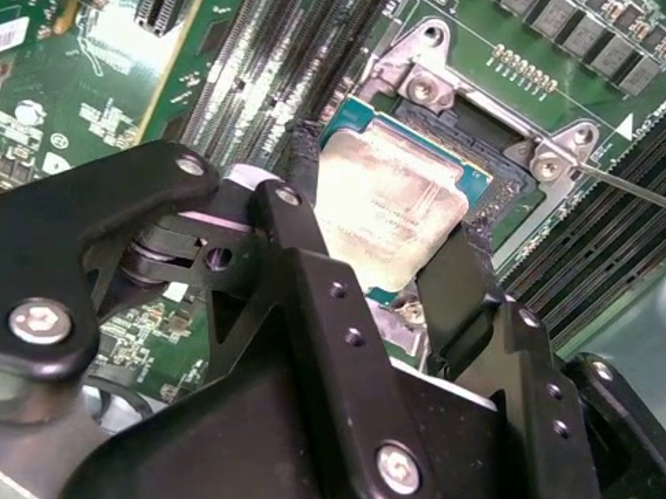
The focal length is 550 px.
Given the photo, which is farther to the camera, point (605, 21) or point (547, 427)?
point (605, 21)

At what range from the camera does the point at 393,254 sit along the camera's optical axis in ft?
0.50

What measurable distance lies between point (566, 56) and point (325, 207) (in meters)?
0.08

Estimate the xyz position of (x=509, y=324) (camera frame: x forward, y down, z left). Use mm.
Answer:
(115, 16, -37)

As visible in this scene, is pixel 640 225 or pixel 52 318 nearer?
pixel 52 318

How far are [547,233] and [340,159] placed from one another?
0.09 meters

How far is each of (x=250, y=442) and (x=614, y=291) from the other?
17.1cm

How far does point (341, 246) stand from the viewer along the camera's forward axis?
0.15m

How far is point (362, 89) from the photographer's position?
0.16 m

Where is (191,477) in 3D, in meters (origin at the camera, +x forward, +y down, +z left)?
(0.057, 0.024, 0.015)

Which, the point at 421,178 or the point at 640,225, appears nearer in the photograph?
the point at 421,178

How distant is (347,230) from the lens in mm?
148

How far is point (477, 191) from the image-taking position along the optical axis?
0.14 m

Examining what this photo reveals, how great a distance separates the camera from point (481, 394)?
0.341ft

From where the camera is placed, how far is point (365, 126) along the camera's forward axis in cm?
13.6

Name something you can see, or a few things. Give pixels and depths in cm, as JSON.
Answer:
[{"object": "chip", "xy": [381, 192], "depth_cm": 14.2}, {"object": "socket", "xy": [499, 198], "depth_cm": 17.4}]

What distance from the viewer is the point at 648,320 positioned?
191 mm

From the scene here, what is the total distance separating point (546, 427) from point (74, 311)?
0.225 feet
